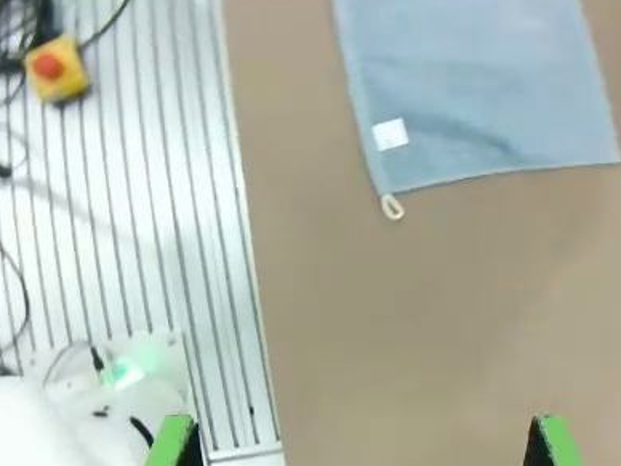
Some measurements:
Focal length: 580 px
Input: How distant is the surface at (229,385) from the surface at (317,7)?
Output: approx. 51.3 cm
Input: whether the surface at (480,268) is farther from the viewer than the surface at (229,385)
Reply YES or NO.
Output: NO
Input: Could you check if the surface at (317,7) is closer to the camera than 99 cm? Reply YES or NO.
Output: YES
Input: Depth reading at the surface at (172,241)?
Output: approx. 79.2 cm
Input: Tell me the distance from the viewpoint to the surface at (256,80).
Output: approx. 67.5 cm
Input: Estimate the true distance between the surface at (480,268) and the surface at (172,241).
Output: approx. 41.4 cm
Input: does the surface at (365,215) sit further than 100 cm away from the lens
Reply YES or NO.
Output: NO
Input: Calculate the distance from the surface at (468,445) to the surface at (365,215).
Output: approx. 30.7 cm
